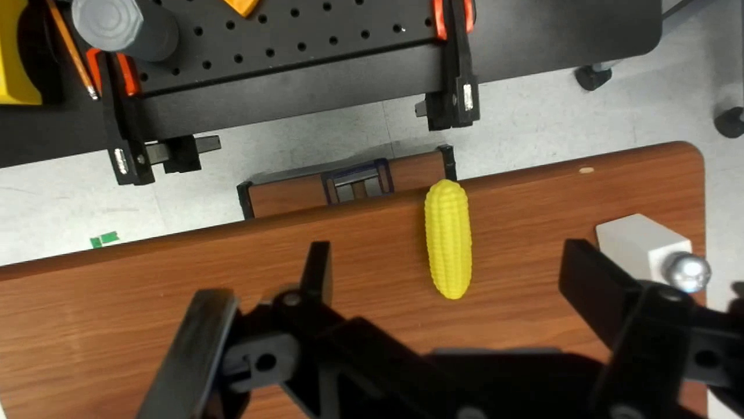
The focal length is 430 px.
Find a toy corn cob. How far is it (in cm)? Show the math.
Location: (449, 241)
Edges: (442, 179), (455, 299)
Apparent span = sqrt((455 - 442)^2 + (299 - 179)^2) = 121 px
Physical span ≈ 9.3 cm
Depth = focal length * physical span / apparent span = 430 * 9.3 / 121 = 33.0 cm
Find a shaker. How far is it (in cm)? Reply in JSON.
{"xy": [640, 244], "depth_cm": 29.4}
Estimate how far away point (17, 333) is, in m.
0.335
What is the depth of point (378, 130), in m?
1.067
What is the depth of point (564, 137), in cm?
107.8
